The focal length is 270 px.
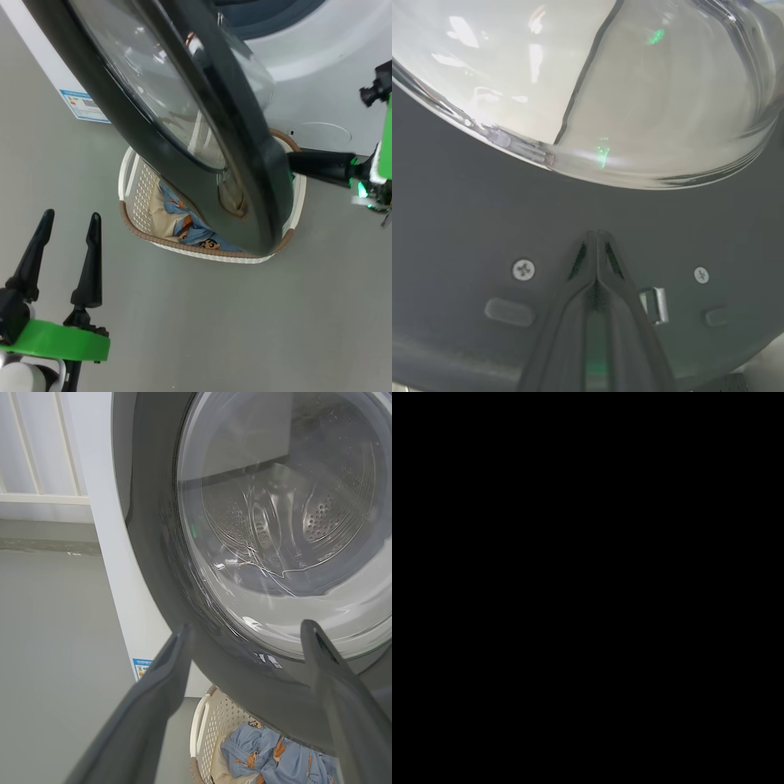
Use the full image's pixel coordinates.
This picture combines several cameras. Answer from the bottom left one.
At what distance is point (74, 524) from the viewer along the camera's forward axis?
1396mm

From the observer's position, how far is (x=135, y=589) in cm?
47.2

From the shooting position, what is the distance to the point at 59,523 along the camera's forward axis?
1.400m

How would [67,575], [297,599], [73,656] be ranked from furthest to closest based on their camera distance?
[67,575]
[73,656]
[297,599]

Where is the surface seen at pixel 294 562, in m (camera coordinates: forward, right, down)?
(0.433, 0.164, -0.042)

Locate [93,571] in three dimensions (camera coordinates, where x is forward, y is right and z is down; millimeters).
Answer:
(1157, -389, -67)

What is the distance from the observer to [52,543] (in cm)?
126.9

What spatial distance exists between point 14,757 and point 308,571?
62.2 cm

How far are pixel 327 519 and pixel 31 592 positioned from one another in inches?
39.17

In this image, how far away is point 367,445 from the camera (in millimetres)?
317

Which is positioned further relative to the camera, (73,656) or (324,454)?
(73,656)

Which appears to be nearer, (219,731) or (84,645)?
(219,731)

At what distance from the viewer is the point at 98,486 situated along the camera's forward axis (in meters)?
0.400

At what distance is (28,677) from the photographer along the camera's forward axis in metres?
0.714

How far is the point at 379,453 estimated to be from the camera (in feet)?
1.026

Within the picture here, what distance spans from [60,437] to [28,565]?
51.9 centimetres

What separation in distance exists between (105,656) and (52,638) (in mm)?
179

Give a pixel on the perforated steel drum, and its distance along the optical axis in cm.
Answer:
[321,512], 39.0 cm
